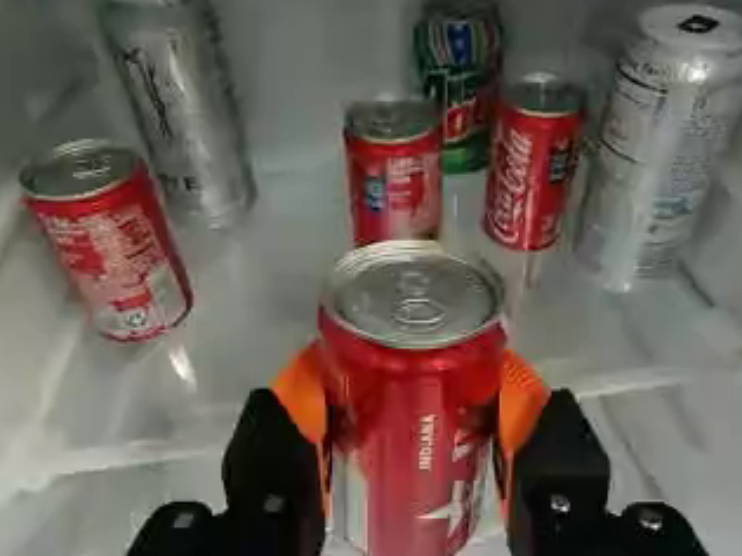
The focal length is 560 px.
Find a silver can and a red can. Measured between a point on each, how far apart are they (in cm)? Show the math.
Silver can: pixel (681, 83), depth ≈ 26.0 cm
Red can: pixel (90, 194), depth ≈ 26.4 cm
Difference across the image ≈ 28.0 cm
Depth difference = 26.4 − 26.0 = 0.4 cm
Total distance = √(difference across the image² + depth difference²) = √(28.0² + 0.4²) = 28.0 cm
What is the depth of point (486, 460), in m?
0.172
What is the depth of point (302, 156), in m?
0.469
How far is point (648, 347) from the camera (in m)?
0.346
